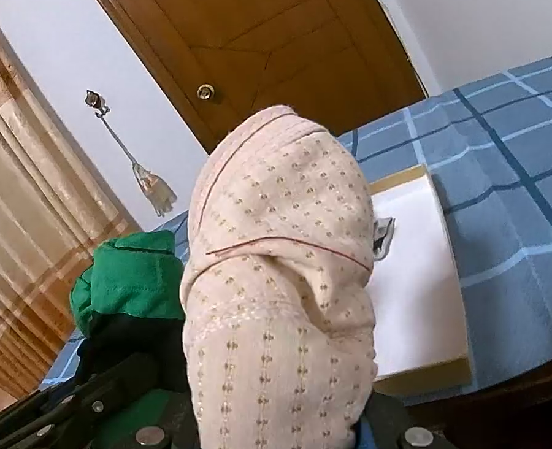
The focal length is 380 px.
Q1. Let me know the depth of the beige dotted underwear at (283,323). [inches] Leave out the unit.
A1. 3.1

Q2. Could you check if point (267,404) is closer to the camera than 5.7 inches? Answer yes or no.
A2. yes

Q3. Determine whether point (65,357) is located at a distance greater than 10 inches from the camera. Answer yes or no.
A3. yes

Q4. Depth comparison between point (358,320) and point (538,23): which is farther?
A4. point (538,23)

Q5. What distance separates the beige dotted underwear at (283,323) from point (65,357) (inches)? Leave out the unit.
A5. 27.4

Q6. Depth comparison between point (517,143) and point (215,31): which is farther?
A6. point (215,31)

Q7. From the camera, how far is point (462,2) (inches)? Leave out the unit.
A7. 34.4

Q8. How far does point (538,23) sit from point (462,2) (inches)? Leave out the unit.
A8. 12.9

